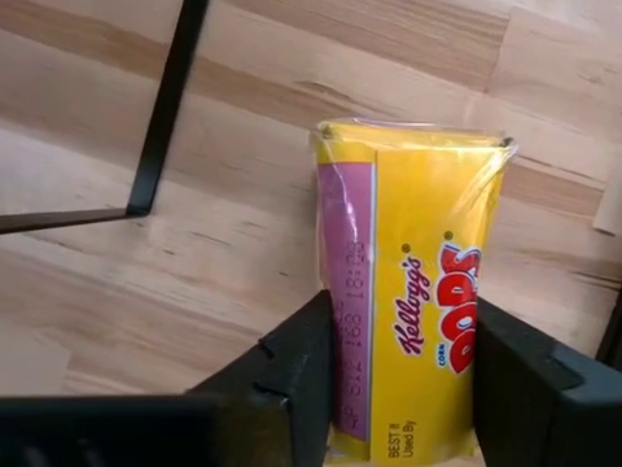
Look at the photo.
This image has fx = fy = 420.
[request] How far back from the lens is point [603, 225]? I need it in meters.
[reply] It's roughly 0.199 m from the lens.
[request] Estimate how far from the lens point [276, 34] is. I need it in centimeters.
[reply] The camera is 20.2 cm from point [276, 34].
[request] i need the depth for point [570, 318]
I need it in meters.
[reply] It's about 0.205 m away.
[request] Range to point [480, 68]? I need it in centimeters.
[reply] Close to 19.6 cm.
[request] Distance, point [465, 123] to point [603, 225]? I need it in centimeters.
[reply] About 8.9 cm.
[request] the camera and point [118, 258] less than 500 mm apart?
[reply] Yep.
